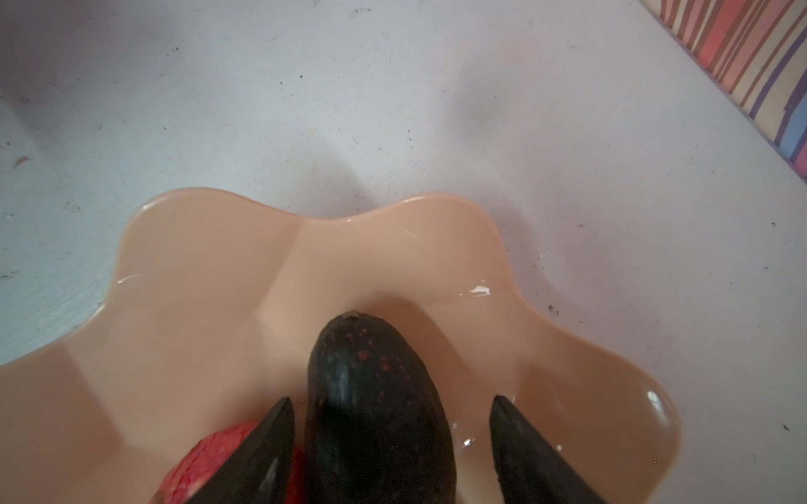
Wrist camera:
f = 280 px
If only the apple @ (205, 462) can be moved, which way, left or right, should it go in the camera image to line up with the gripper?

Right

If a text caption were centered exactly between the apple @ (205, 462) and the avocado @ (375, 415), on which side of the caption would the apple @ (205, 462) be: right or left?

Left

